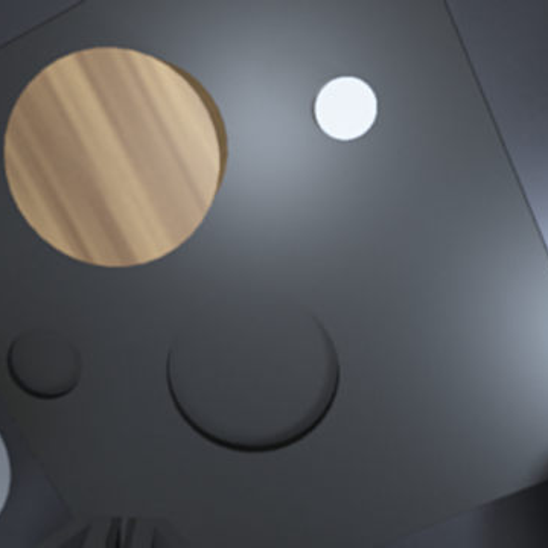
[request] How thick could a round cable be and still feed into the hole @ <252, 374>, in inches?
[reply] 1.8 in
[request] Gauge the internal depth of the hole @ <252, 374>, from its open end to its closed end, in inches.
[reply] 0.2 in
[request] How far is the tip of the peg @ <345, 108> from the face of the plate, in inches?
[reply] 0.7 in
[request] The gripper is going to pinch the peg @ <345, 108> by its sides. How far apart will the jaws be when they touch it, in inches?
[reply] 0.5 in
